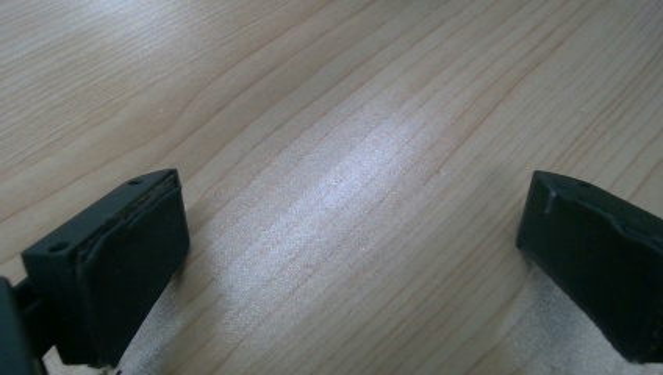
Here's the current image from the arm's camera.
checking depth order, the spot at 602,278 or the spot at 551,80 nearer the camera?
the spot at 602,278
Please tell me the depth of the spot at 168,160 as seen from the camera. Answer in cm.
11 centimetres
How far is the spot at 590,27 from where the picture was taken (cm)?
13 centimetres
I need the actual distance from the spot at 602,278 to the spot at 590,27, not the on-screen one. Answer in cm.
11 centimetres
Depth reading at the spot at 541,24 (cm)?
13 centimetres
